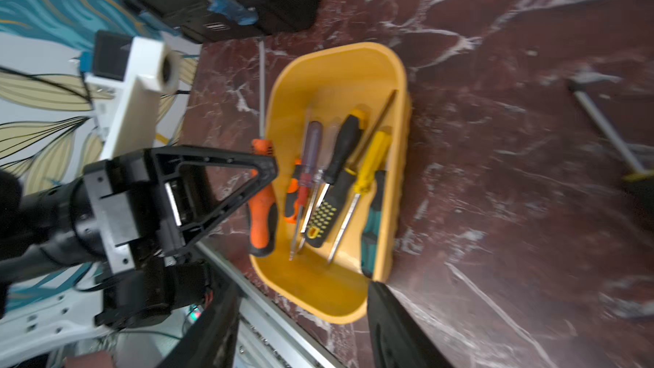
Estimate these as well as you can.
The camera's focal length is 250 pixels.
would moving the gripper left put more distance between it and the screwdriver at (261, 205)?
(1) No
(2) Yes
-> 1
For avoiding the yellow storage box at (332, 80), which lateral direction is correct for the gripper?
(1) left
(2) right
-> 1
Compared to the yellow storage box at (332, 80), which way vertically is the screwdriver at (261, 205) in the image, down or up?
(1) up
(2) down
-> 2
